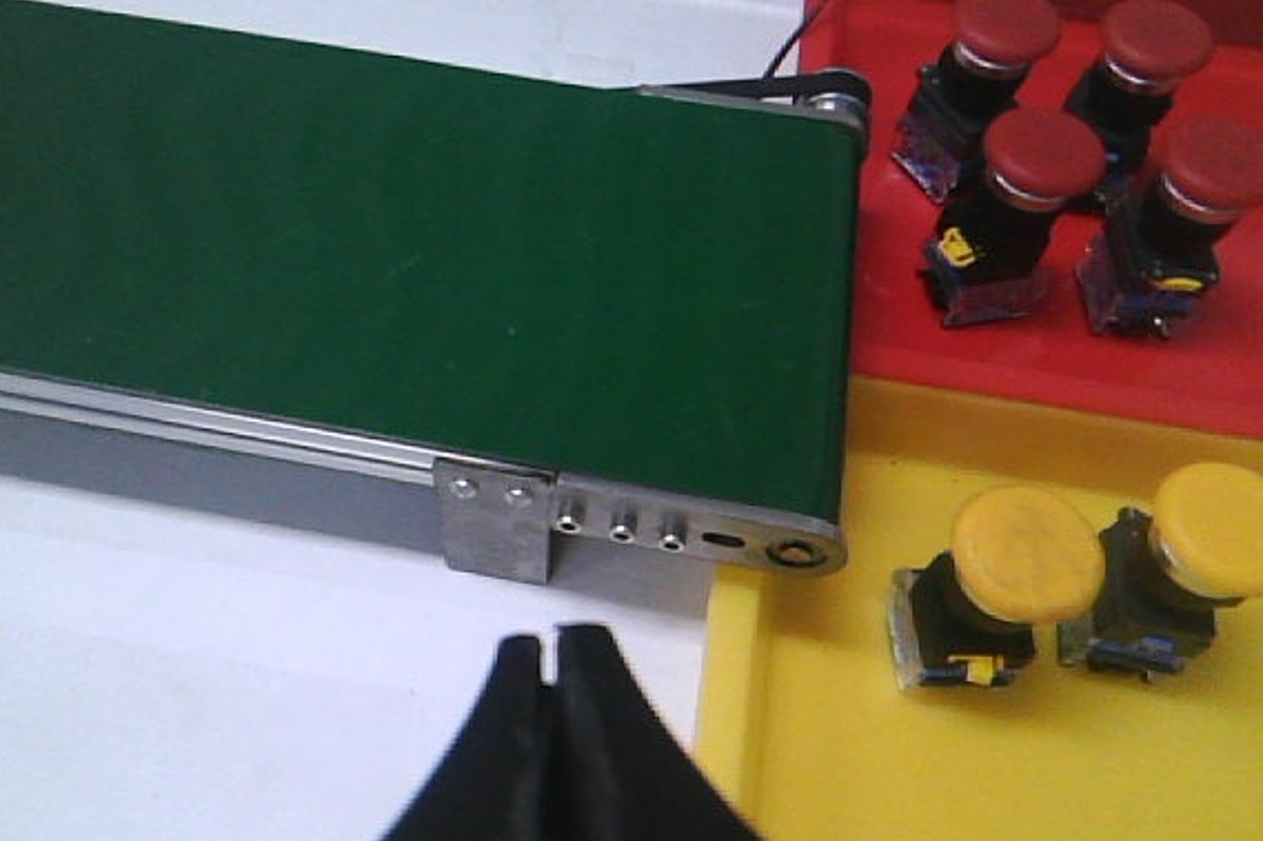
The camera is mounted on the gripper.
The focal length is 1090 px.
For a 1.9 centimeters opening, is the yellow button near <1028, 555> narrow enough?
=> no
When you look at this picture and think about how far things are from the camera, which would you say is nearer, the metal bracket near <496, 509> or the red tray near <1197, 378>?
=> metal bracket
